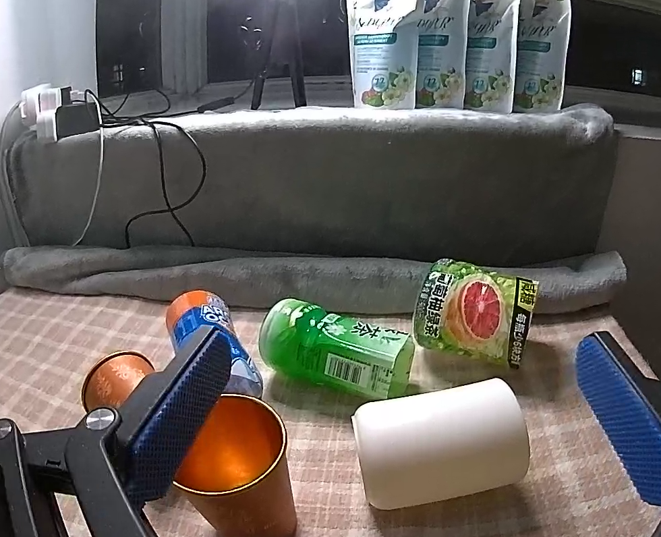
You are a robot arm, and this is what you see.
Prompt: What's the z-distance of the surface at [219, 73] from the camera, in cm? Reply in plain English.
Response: 114 centimetres or so.

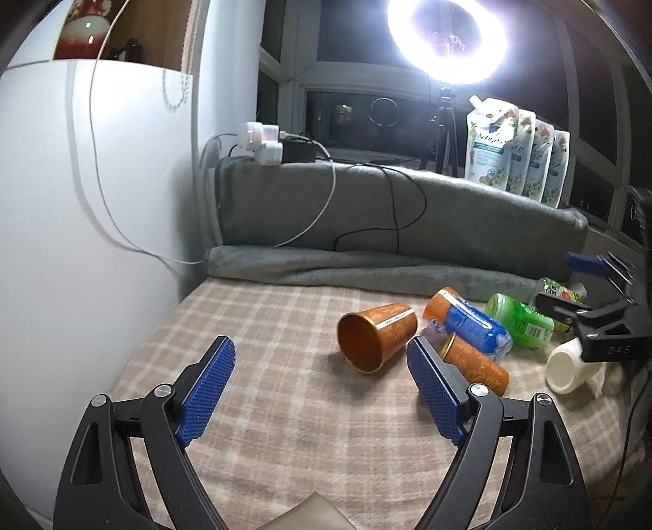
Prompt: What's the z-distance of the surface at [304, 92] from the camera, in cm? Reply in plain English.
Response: 93 centimetres or so.

